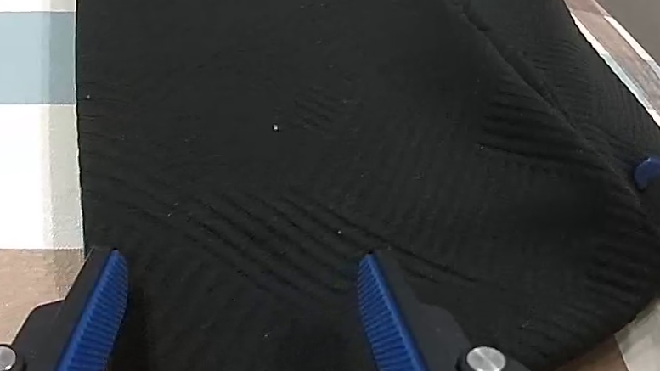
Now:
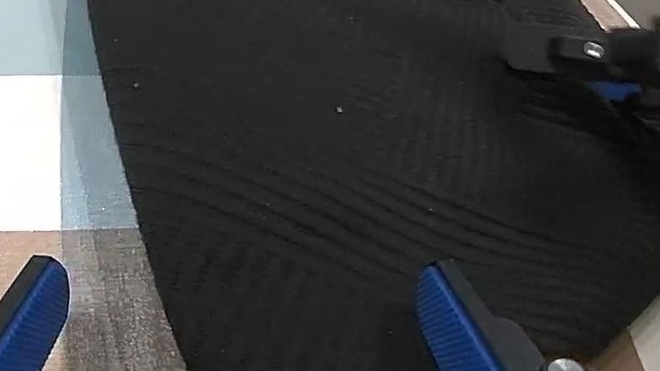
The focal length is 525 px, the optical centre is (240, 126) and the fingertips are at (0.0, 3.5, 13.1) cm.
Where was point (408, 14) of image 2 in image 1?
[401, 44]
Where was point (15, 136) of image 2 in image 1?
[38, 162]
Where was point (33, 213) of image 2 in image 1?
[53, 235]
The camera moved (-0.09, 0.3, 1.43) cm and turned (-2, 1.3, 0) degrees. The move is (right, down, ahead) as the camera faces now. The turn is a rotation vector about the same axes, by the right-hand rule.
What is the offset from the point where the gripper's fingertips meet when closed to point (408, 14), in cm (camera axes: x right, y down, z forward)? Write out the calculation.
Same point in image 1: (401, 44)
Lens distortion: too large to triangulate
Estimated depth ≈ 23.9 cm
Right of the camera ≈ 8.1 cm
Down from the camera ≈ -5.4 cm
From the fingertips = (right, down, depth) - fingertips = (8.1, -5.4, 23.9) - (0.0, 3.5, 13.1) = (8.1, -8.9, 10.8) cm
Between the fingers? no
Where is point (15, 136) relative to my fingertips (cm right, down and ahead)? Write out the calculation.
Same point in image 1: (38, 162)
Lens distortion: too large to triangulate
Estimated depth ≈ 16.7 cm
Right of the camera ≈ -7.7 cm
Down from the camera ≈ 0.3 cm
From the fingertips = (right, down, depth) - fingertips = (-7.7, 0.3, 16.7) - (0.0, 3.5, 13.1) = (-7.7, -3.2, 3.6) cm
Between the fingers? no
